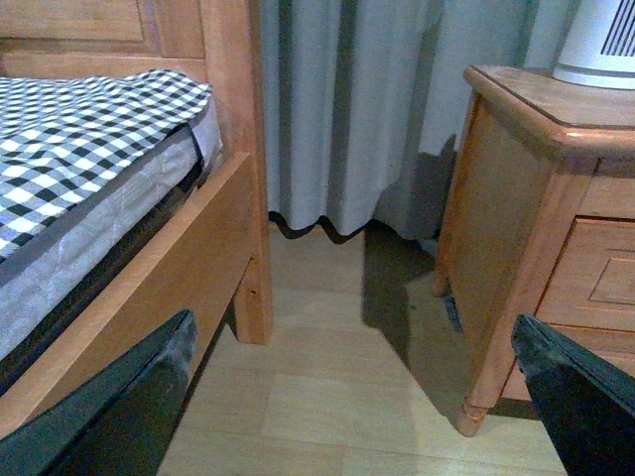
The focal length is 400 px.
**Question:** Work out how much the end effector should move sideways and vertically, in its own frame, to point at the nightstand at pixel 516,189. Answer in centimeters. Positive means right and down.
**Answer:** [22.6, 10.7]

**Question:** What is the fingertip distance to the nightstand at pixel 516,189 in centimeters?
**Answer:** 43.4

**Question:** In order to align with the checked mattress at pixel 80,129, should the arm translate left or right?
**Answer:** left

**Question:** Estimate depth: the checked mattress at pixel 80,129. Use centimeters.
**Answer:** 31.7

